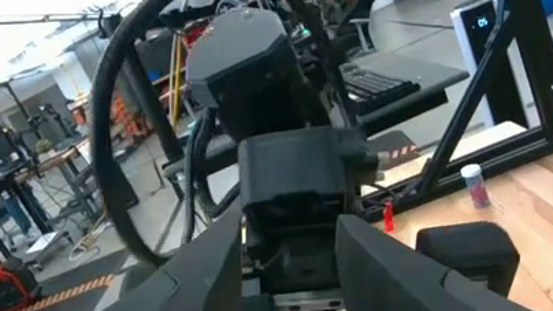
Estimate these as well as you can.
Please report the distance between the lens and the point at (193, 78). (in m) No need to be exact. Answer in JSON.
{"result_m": 0.23}
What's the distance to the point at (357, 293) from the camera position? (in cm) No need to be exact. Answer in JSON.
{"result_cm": 9}
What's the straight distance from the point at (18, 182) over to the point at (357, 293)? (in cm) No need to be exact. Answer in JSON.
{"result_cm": 462}
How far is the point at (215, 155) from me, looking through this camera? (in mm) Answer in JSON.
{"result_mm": 1052}
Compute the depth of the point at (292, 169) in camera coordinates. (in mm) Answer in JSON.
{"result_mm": 191}
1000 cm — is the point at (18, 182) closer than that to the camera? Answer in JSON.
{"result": true}
